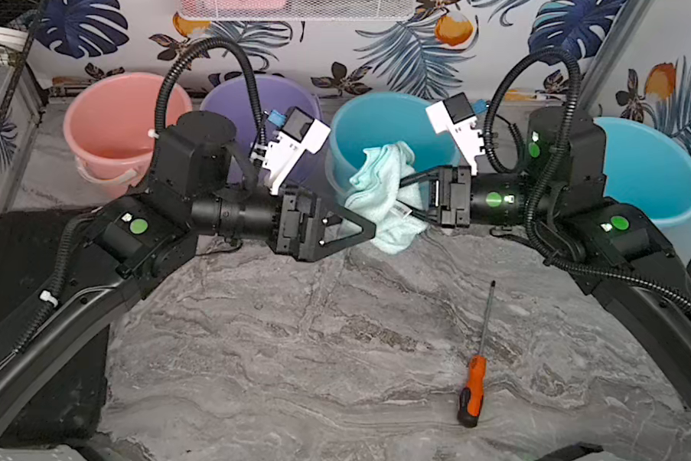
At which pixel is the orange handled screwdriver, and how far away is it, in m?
(470, 408), 0.819 m
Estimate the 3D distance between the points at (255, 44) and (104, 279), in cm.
77.2
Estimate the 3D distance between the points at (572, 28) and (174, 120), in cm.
93.7
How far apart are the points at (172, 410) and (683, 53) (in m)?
1.001
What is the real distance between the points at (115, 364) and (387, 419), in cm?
42.0
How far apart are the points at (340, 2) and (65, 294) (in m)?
0.646
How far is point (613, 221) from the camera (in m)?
0.525
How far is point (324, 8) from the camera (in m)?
0.922
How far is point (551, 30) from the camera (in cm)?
113.0
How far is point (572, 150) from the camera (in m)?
0.525
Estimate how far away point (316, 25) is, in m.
1.123
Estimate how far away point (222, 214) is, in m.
0.564
